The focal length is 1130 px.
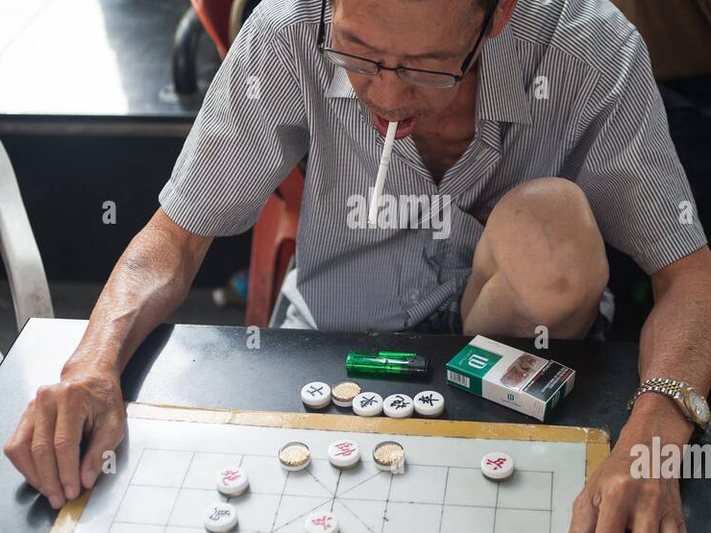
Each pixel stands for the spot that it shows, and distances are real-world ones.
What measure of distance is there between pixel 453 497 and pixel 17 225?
2.95 ft

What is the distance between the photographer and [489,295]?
1386 millimetres

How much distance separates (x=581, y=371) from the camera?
3.99 ft

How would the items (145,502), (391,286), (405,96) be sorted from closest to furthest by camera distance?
(145,502), (405,96), (391,286)

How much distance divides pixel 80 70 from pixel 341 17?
1.54 meters

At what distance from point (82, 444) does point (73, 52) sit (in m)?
1.79

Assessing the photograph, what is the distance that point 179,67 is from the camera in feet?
8.04

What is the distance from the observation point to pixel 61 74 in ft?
8.60

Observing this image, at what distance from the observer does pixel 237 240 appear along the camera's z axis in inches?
111

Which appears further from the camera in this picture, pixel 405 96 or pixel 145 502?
pixel 405 96

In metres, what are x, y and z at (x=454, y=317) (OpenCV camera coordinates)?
(0.14, 0.07, 1.59)

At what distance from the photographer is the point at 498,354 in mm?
1199

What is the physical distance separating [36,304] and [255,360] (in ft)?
1.70

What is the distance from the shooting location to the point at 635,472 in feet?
3.43

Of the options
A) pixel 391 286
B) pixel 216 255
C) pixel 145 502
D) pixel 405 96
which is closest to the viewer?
pixel 145 502

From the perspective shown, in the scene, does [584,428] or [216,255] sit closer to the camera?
[584,428]

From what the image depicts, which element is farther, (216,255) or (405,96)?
(216,255)

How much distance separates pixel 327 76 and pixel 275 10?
0.11 m

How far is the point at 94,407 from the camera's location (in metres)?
1.16

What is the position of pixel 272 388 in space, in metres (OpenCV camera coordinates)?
(-0.09, 0.13, 1.20)

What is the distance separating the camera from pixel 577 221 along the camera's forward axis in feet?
4.31

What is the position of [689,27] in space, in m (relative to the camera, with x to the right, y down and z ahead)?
(0.59, -0.42, 1.97)

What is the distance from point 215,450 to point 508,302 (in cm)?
42
